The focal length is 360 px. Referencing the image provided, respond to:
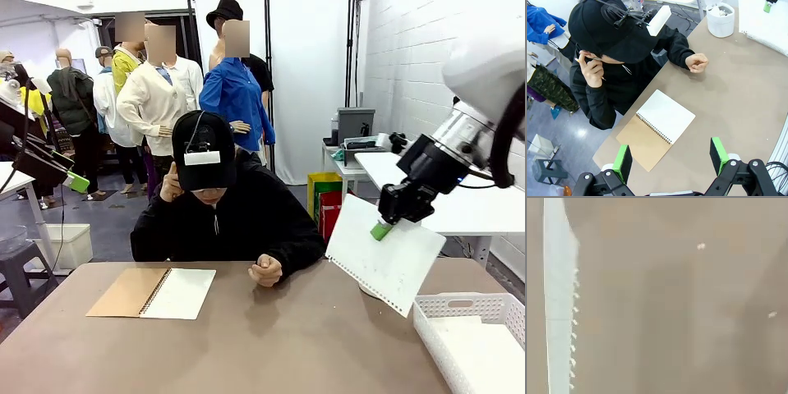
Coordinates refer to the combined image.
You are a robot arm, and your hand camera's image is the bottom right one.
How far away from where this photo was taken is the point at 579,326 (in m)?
0.422

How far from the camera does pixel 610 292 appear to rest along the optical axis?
0.418 meters

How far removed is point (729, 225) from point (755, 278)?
64 mm

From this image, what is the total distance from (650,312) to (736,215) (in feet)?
0.480

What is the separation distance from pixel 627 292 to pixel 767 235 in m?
0.170

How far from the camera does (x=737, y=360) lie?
38.2 cm

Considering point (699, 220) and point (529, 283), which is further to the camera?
point (529, 283)

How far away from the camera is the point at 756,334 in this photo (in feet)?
1.248

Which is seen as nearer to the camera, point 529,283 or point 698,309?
point 698,309

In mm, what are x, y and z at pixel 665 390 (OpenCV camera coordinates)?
(10, 104, 394)

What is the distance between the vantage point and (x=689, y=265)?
15.82 inches

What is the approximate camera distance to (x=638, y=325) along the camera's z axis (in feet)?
1.337

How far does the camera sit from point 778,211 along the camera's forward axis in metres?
0.387

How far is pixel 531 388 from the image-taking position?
1.406 ft

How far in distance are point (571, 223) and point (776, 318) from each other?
264 mm

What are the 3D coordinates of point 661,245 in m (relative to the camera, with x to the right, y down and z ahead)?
(0.006, -0.057, 0.410)

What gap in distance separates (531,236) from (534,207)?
40mm

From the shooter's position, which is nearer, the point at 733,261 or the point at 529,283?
the point at 733,261

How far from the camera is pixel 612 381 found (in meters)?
0.408

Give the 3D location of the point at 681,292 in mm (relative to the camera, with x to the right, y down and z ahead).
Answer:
(27, -4, 401)
